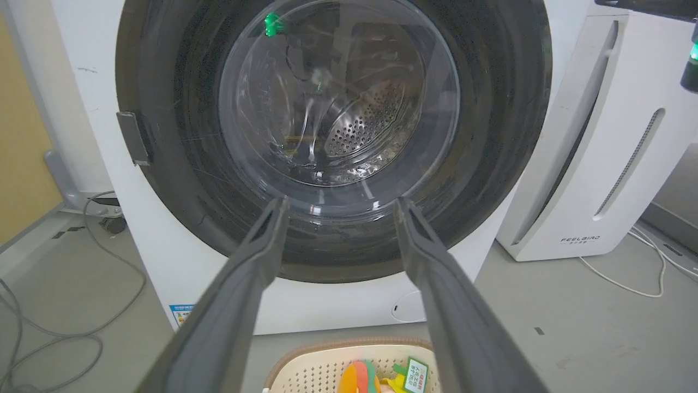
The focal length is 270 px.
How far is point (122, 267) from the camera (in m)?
0.730
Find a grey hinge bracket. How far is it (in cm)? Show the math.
Position in the image: (134, 136)
Edges: (124, 111), (142, 166)
Apparent size = sqrt((142 - 124)^2 + (166 - 111)^2) = 58 px
True size ≈ 6.1 cm
Depth = focal length * true size / apparent size = 270 * 6.1 / 58 = 28.4 cm
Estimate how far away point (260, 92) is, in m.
0.347
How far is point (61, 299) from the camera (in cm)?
62.4
